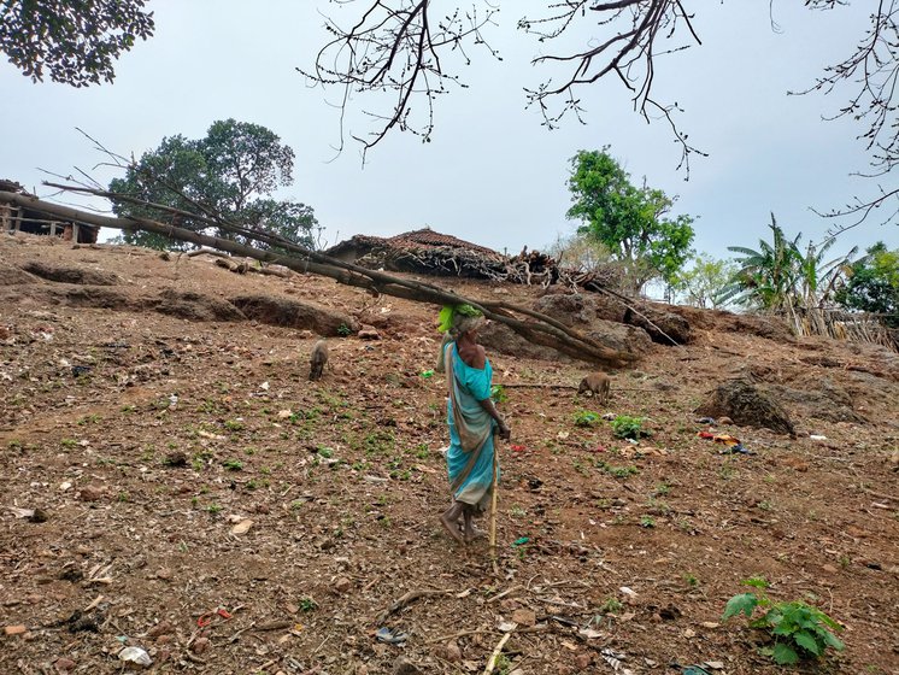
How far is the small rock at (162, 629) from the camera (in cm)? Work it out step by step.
Endpoints: (148, 636), (172, 624)
Real size ≈ 13.7 cm
Apparent size = √((172 - 148)² + (636 - 624)²) = 27 px
Focal length ≈ 610 px
Depth = focal length × real size / apparent size = 610 × 13.7 / 27 = 309.5 cm
